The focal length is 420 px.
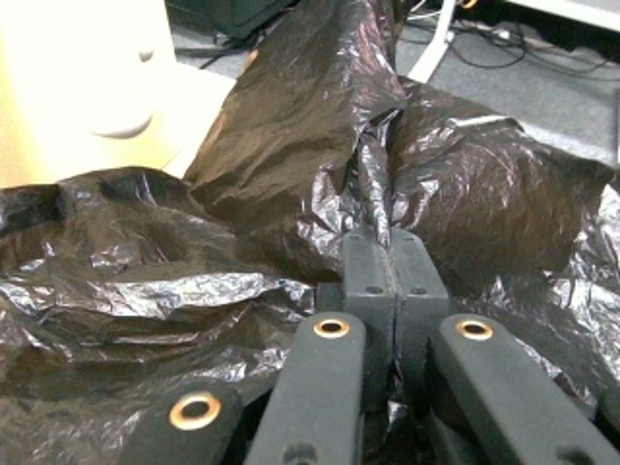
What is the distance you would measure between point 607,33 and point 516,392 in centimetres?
204.9

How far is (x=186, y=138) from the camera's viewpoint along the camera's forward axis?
1.225 ft

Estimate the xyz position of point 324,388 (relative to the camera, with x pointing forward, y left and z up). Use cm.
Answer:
(5.6, -0.2, -2.1)

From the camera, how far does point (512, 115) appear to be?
4.601 ft

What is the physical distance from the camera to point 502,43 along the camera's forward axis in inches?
66.36

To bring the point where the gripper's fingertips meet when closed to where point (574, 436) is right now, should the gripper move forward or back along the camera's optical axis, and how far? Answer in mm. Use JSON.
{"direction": "back", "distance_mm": 65}

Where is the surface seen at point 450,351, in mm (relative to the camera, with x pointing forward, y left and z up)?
(63, -22, -18)

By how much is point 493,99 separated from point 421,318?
159.5cm

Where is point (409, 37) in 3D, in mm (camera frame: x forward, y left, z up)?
(1688, -410, 797)

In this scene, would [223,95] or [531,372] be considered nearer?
[531,372]

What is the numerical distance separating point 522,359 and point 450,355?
1.0cm

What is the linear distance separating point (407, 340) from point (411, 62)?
1677mm

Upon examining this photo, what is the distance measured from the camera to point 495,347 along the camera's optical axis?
62 mm

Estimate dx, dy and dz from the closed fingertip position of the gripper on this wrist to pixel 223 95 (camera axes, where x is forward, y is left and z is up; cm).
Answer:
(29.8, 9.9, 13.7)

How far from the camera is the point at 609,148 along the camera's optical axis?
1311mm

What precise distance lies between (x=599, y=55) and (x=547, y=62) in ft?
0.763

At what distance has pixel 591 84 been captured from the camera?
60.37 inches

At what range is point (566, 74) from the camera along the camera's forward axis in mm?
1564

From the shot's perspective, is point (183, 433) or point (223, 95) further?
point (223, 95)

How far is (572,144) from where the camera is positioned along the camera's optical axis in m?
1.316

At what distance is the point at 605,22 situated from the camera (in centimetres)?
132.5

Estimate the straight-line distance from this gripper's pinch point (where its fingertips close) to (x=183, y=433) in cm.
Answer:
7.0
